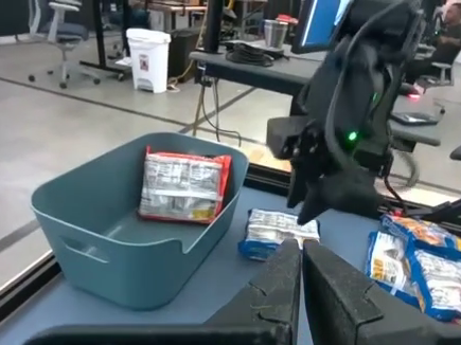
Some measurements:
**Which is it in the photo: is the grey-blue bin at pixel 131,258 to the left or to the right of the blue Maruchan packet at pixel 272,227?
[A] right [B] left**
B

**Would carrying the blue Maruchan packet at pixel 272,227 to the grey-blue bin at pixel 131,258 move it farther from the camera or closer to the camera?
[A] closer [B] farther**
A

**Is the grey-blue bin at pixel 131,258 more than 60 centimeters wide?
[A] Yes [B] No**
B

